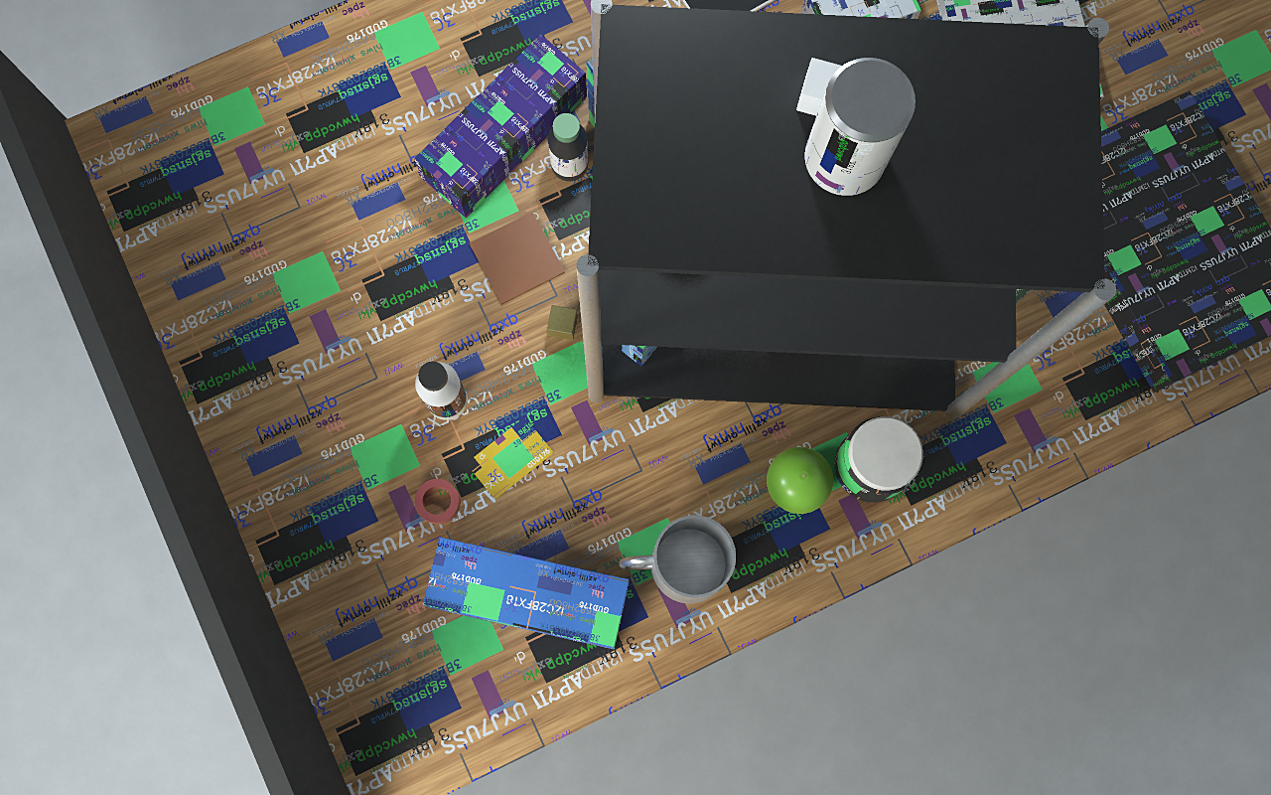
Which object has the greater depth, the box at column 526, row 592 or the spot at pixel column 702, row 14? The box at column 526, row 592
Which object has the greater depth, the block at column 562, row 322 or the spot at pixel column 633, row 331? The block at column 562, row 322
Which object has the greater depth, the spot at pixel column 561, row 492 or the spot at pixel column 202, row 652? The spot at pixel column 202, row 652
